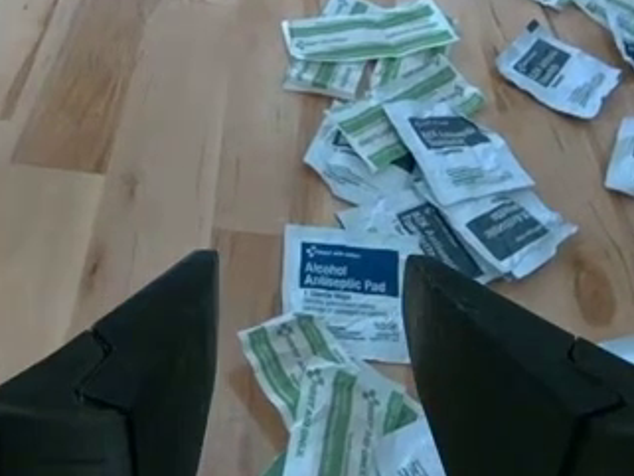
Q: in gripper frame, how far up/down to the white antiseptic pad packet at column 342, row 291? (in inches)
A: Down by 2.5 in
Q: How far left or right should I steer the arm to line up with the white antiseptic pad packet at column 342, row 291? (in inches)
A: Right by 0.7 in
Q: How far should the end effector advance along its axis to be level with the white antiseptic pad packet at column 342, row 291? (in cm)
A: 11.0 cm
